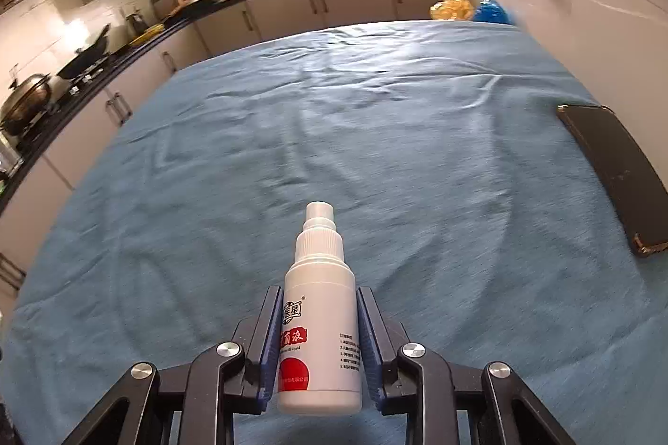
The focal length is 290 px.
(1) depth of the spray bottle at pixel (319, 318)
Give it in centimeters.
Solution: Roughly 9.6 centimeters.
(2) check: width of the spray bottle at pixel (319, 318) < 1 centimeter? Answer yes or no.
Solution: No
